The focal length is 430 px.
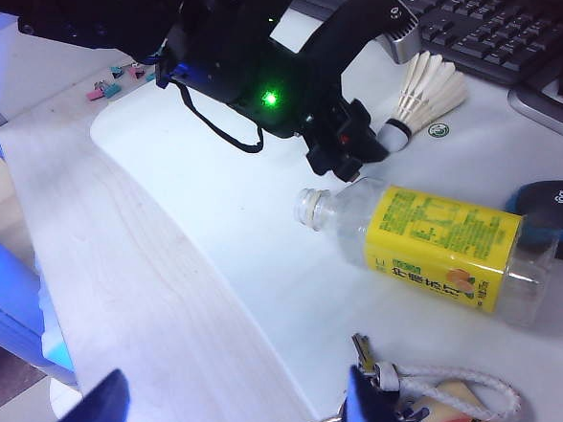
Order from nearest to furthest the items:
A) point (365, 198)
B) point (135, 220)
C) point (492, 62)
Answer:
1. point (365, 198)
2. point (492, 62)
3. point (135, 220)

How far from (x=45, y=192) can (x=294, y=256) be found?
0.40 meters

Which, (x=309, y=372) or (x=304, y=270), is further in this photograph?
(x=304, y=270)

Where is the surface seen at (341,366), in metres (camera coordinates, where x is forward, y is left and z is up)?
(0.292, -0.040, -0.104)

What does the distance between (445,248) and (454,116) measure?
0.20 meters

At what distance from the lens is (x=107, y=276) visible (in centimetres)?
46.4

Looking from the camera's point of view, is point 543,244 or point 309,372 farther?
point 309,372

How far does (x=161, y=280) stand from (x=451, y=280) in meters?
0.29

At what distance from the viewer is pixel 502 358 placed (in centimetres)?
27.2

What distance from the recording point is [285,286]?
1.119 ft

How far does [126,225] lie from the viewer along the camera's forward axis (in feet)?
1.66

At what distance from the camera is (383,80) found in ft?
1.56

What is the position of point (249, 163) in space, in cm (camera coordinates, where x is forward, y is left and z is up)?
(44.3, 3.3, 4.9)

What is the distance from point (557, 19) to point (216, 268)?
1.333 feet

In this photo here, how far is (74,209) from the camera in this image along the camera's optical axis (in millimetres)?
543

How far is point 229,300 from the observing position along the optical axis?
1.348ft

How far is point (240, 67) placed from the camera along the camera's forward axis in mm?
252
